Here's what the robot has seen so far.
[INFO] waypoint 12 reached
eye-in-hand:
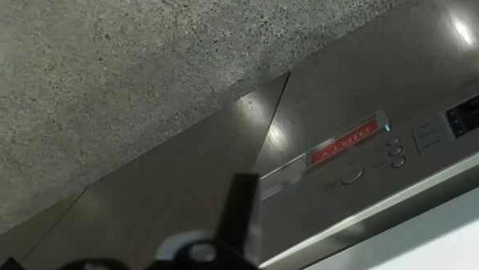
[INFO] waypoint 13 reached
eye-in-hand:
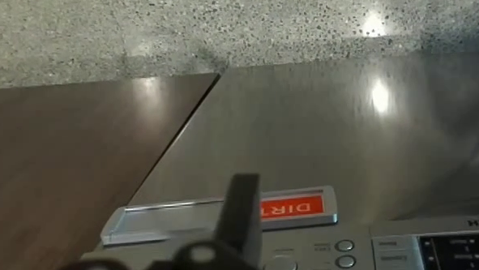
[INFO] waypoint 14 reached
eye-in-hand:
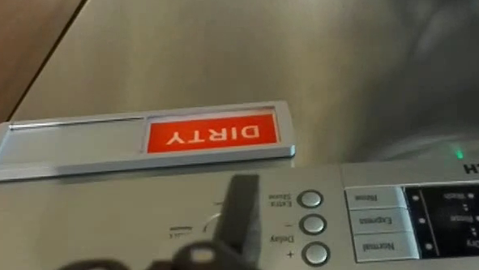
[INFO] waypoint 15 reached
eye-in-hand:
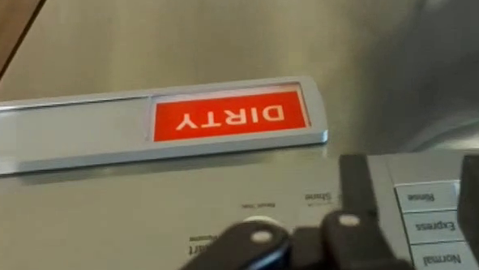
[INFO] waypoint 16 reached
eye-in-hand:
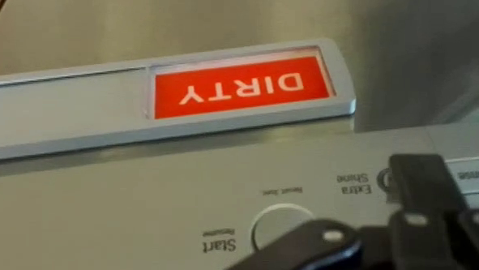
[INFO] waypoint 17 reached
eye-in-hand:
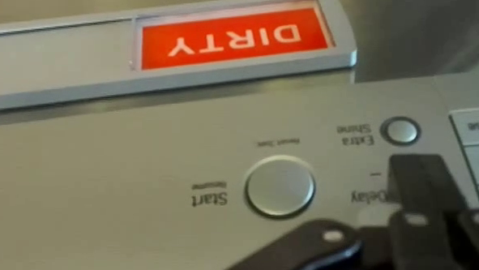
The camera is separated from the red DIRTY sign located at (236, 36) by 0.249 metres.
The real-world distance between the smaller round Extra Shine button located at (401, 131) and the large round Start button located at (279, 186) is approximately 0.045 metres.
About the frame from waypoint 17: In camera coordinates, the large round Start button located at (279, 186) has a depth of 0.182 metres.
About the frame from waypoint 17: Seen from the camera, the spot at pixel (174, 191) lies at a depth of 0.187 metres.
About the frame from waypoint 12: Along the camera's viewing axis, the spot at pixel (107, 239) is 0.863 metres out.
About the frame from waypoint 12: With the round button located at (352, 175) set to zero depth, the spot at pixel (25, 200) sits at 1.001 metres.
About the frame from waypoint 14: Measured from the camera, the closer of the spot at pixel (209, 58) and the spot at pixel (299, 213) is the spot at pixel (299, 213).
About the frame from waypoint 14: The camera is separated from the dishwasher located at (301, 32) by 0.509 metres.
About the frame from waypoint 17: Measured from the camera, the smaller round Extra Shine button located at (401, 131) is 0.191 metres away.
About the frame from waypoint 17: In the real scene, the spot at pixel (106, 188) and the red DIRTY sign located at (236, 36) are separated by 0.091 metres, point to point.
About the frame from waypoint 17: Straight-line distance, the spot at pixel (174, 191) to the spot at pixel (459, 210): 0.089 metres.
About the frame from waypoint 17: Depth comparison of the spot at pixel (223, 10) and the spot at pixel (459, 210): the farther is the spot at pixel (223, 10).
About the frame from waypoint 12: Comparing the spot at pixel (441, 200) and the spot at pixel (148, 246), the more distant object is the spot at pixel (148, 246).
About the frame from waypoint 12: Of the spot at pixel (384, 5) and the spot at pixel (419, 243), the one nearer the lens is the spot at pixel (419, 243).
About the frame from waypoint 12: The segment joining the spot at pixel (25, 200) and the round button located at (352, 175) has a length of 1.174 metres.
